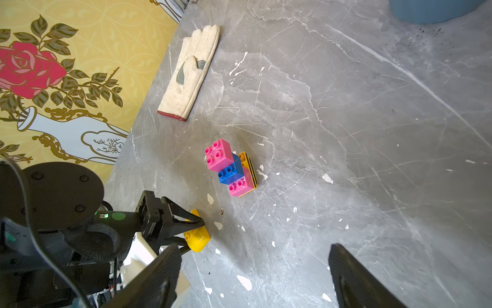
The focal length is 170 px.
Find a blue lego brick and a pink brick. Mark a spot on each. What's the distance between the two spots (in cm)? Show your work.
Blue lego brick: at (231, 173), depth ≈ 24.4 cm
Pink brick: at (219, 153), depth ≈ 23.1 cm
Gap in the image plane ≈ 3.0 cm
Depth gap = 24.4 − 23.1 = 1.3 cm
Total distance = √(gap in the image plane² + depth gap²) = √(3.0² + 1.3²) = 3.3 cm
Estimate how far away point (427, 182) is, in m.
0.18
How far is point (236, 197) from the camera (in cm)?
29.5
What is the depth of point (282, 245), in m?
0.24
